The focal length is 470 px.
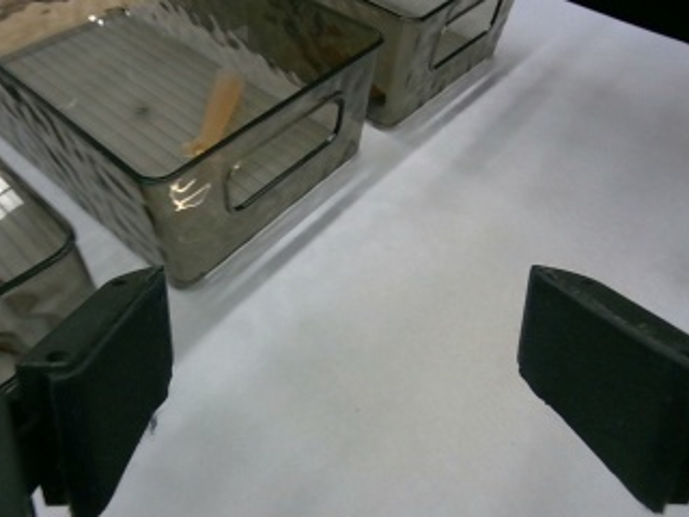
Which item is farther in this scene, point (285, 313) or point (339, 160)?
point (339, 160)

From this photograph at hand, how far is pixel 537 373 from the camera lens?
3.77 inches

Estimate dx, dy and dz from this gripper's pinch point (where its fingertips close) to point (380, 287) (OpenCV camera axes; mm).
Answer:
(17, 7, 130)

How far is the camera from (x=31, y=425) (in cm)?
5.9

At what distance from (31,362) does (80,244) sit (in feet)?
0.67

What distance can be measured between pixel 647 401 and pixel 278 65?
28.8 cm

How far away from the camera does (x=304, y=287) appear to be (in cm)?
23.8

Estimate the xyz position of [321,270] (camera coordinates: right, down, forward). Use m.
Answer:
(-0.012, 0.006, 0.246)

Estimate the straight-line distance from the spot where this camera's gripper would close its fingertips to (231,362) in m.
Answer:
0.12

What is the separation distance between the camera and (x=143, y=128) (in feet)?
0.96

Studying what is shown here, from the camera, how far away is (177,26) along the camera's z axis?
348 mm

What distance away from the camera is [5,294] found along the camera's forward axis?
5.28 inches

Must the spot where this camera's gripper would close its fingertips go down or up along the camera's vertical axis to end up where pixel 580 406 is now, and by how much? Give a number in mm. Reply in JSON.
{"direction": "down", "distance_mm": 18}

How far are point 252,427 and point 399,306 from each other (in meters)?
0.09

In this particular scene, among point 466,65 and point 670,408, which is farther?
point 466,65

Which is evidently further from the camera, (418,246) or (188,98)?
(188,98)

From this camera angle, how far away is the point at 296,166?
0.800 feet

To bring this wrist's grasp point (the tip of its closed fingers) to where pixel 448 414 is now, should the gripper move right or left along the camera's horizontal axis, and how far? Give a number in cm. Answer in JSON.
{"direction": "right", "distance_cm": 4.4}

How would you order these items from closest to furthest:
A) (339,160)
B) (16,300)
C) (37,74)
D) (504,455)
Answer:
(16,300)
(504,455)
(339,160)
(37,74)

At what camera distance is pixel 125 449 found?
2.88 inches

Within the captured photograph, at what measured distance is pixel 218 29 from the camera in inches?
12.53

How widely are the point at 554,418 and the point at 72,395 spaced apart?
20.7 cm

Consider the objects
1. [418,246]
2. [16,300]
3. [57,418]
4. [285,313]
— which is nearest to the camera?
[57,418]

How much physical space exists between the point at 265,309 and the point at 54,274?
101 millimetres

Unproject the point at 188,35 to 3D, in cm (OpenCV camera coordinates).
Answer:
(-11.9, -16.9, 34.4)

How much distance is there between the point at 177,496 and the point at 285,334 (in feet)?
0.27

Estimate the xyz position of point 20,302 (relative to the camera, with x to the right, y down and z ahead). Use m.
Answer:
(-0.104, 0.014, 0.141)
